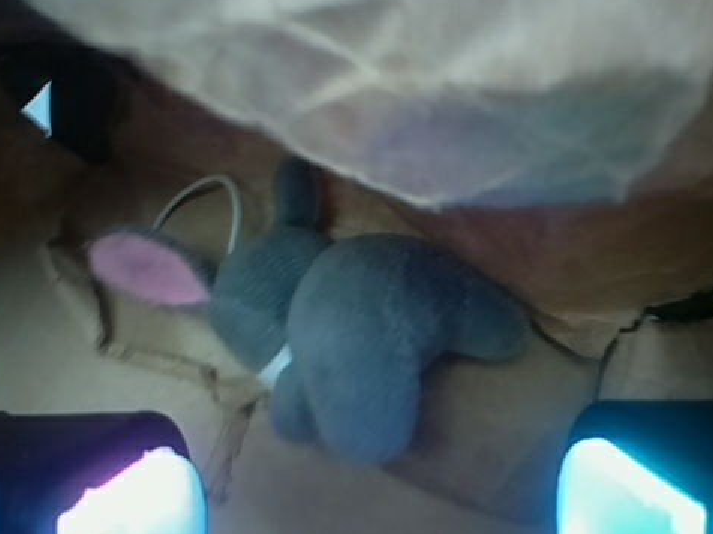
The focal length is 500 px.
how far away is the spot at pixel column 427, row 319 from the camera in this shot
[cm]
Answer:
9.3 centimeters.
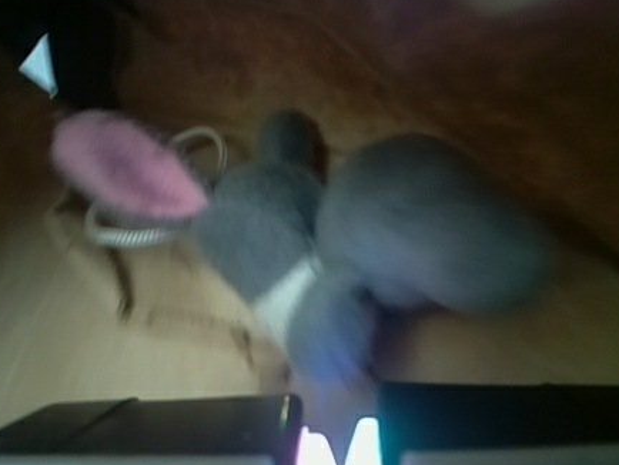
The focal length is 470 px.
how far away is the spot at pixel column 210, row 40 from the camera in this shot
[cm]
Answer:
10.9 centimeters.
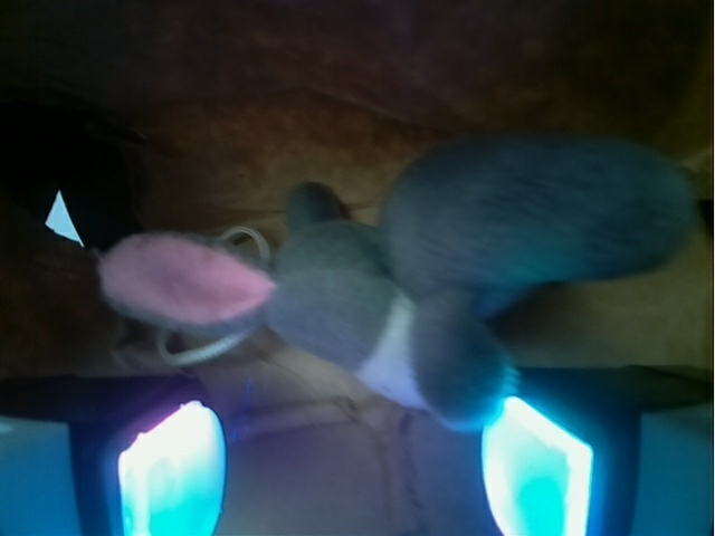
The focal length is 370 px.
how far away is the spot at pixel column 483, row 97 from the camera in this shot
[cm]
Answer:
6.1 centimeters.
